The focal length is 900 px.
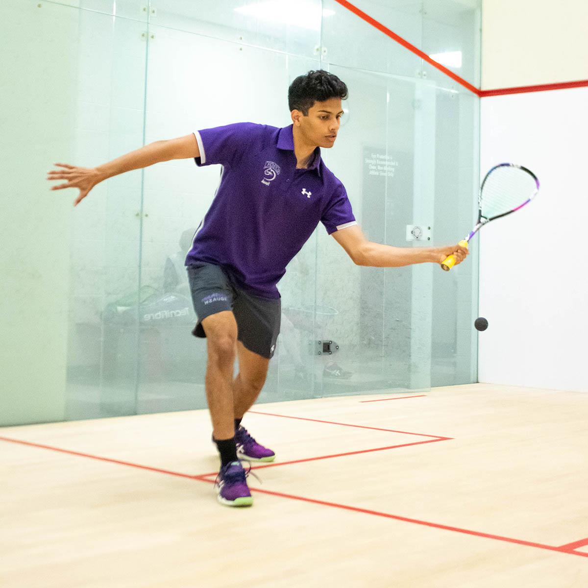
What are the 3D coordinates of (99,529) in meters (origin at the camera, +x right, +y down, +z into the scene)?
(-0.40, 0.48, 1.84)

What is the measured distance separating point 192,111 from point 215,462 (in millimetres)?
1922

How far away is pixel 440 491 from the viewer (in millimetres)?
2307

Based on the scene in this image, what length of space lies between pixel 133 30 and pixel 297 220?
1.81 m

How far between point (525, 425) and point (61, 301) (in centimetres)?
199

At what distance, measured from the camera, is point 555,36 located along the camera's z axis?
5.61 metres

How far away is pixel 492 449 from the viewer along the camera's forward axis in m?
3.07

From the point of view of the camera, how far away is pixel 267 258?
2439 mm

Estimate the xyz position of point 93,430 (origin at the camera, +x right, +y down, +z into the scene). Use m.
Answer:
(-0.75, 0.51, 3.37)

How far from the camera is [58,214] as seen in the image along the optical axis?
357 centimetres

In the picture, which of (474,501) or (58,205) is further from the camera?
(58,205)

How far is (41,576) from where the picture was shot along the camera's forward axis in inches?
59.4

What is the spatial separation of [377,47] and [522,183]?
2.02 metres

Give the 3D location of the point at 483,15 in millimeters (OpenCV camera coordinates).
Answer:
(1261, -1856, 5977)

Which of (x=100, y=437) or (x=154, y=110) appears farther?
(x=154, y=110)

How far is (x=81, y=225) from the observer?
3.67 metres

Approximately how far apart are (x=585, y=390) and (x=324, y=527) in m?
3.99

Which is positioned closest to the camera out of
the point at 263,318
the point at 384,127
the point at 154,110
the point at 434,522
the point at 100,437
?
the point at 434,522

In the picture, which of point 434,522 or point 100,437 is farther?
point 100,437

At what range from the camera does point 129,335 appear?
3.85 meters

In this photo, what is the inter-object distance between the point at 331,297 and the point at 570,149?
1903 millimetres

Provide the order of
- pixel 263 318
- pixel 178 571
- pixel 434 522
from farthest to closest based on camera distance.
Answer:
pixel 263 318 > pixel 434 522 > pixel 178 571

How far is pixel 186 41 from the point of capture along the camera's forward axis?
4039 millimetres
